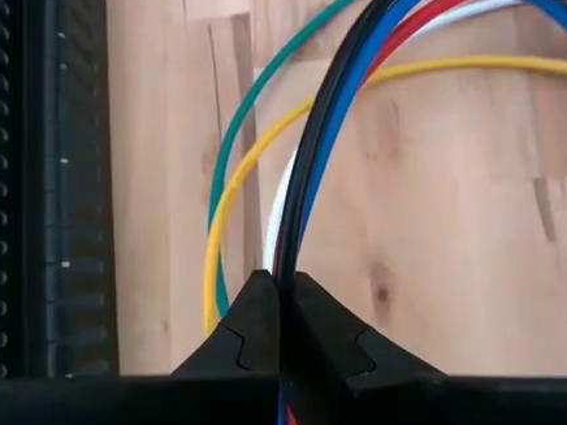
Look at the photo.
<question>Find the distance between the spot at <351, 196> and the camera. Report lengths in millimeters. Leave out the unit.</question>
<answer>193</answer>
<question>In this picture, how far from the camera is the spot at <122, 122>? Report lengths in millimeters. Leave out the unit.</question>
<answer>211</answer>
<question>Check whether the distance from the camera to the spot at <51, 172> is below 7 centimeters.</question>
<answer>No</answer>
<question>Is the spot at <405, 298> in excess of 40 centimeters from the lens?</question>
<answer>No</answer>
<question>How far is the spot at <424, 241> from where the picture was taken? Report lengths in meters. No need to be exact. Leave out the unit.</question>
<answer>0.19</answer>
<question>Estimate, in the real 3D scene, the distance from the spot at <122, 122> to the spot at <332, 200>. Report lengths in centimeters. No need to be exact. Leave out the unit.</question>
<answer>11</answer>
